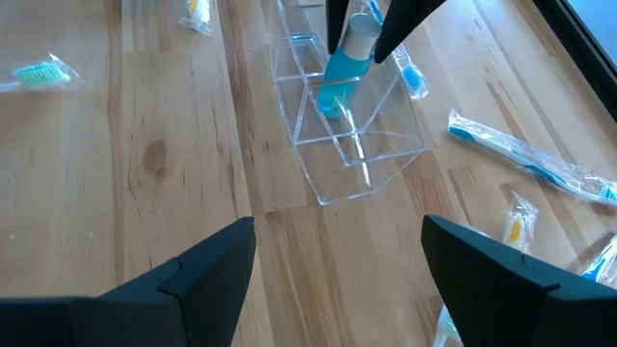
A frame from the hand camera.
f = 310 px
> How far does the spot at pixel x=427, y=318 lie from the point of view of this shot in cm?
22.6
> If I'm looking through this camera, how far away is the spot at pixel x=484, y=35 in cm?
36.7
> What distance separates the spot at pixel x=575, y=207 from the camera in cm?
28.8
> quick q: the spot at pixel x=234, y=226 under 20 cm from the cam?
yes
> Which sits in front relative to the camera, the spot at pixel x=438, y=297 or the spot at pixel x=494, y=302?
spot at pixel x=494, y=302
